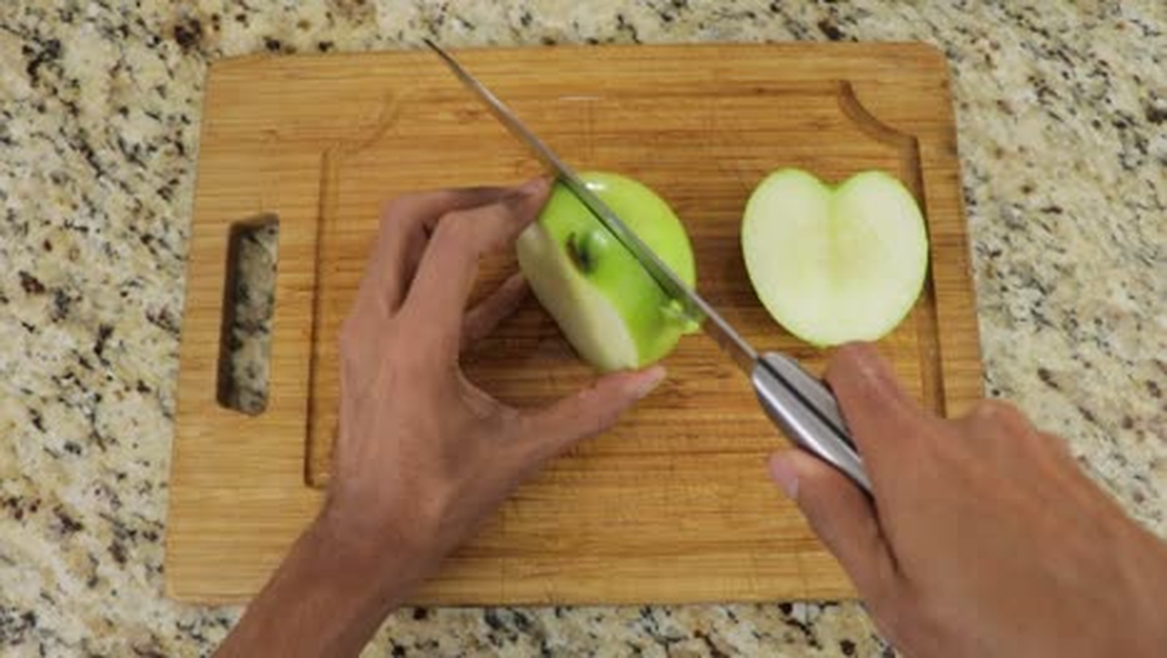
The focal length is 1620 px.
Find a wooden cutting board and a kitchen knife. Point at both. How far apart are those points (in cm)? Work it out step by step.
Wooden cutting board: at (684, 434), depth ≈ 72.1 cm
Kitchen knife: at (766, 370), depth ≈ 59.0 cm
Offset in the image plane ≈ 3.9 cm
Depth offset = 72.1 - 59.0 = 13.1 cm
Distance = √(offset in the image plane² + depth offset²) = √(3.9² + 13.1²) = 13.7 cm
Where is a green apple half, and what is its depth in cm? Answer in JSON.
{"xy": [607, 272], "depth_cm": 69.0}
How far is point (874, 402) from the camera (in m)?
0.560
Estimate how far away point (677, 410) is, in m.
0.722
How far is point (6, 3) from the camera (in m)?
0.796
